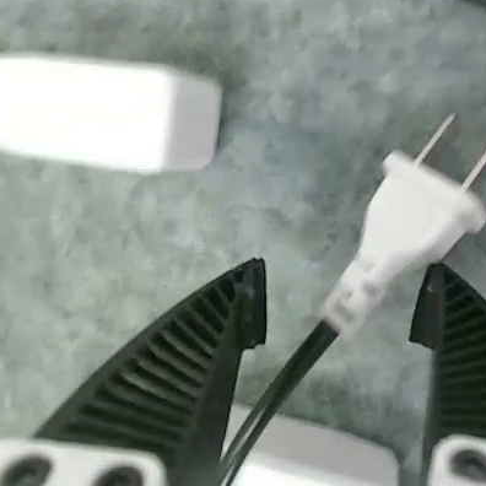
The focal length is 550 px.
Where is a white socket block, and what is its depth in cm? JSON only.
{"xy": [96, 115], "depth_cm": 11.5}
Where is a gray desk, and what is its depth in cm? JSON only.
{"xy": [59, 301], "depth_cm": 15.1}
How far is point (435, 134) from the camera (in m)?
0.130
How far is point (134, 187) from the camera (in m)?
0.145
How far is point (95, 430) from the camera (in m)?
0.080
